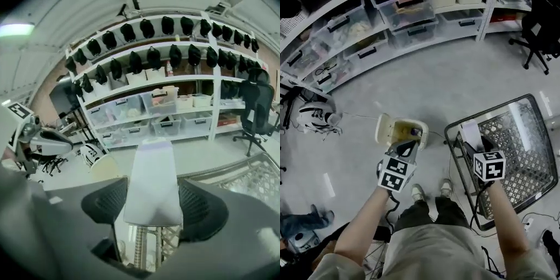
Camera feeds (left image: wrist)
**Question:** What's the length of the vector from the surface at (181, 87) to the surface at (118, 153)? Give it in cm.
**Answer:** Around 177.4 cm, point to point.

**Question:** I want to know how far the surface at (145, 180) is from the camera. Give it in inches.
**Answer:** Roughly 4.2 in.

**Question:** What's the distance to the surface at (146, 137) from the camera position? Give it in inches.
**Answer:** It's roughly 51.2 in from the lens.

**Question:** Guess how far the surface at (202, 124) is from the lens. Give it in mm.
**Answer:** Its depth is about 948 mm.

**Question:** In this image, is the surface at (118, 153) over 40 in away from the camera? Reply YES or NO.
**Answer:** YES

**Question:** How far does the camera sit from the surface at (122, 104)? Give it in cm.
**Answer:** Close to 106.6 cm.

